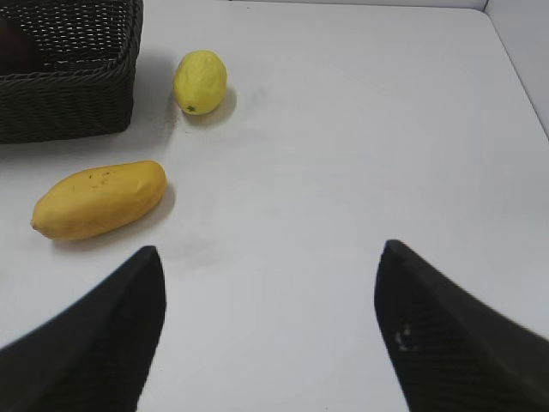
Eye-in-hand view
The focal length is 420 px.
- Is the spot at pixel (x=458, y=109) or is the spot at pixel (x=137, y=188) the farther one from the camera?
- The spot at pixel (x=458, y=109).
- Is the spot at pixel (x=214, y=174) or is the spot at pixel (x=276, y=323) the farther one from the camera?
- The spot at pixel (x=214, y=174).
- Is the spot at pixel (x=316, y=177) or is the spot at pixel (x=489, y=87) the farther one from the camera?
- The spot at pixel (x=489, y=87).
